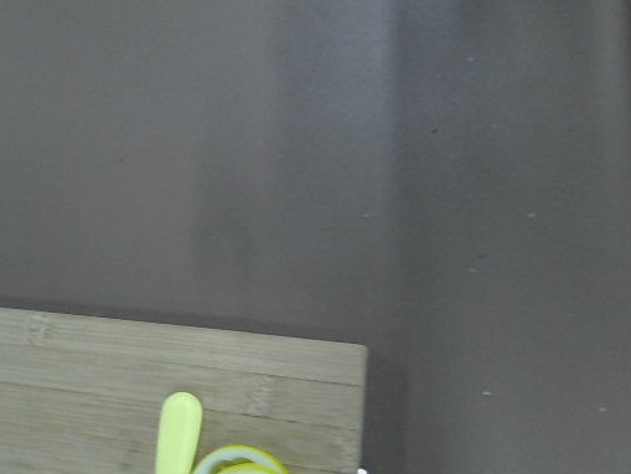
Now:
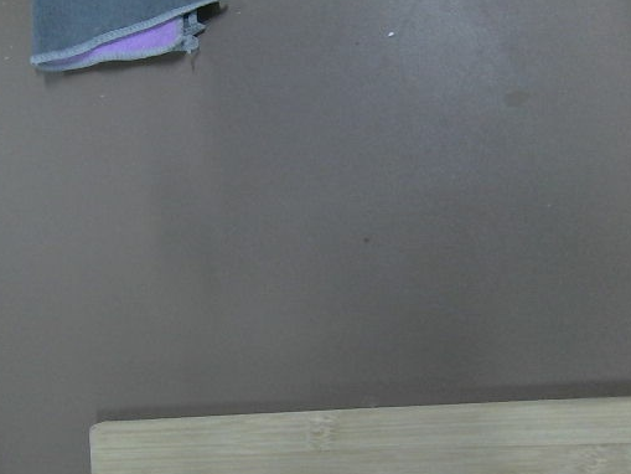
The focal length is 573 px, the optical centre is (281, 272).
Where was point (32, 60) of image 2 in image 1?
out of view
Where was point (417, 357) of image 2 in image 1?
[144, 277]
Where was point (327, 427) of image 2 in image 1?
[44, 325]
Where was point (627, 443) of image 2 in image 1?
[291, 378]
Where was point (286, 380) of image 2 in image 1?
[28, 280]
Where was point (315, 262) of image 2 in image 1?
[74, 173]
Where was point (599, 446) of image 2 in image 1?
[268, 376]
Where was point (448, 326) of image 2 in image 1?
[176, 252]
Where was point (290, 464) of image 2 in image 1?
[5, 355]
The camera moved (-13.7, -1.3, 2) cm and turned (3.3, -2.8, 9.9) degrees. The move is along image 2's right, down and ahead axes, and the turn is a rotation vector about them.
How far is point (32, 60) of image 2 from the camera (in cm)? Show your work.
In image 1: out of view, so can't triangulate
Depth ≈ 38.9 cm
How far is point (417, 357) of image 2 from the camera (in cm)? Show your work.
In image 1: (144, 277)
Lens distortion: small
Corrected for the turn = (144, 277) rotated by (-3.3, 2.8, -9.9) degrees = (178, 331)
Shift in x = 178 - 417 = -239 px
Pixels from centre = 178 - 281 = -103 px
Depth = (focal length * move right - pixels from centre * move ahead) / shift = (573 * (-13.7) - (-103) * 2) / (-239) = (-7850.1 - (-206)) / (-239) = -7644.1 / (-239) = 32.0 cm
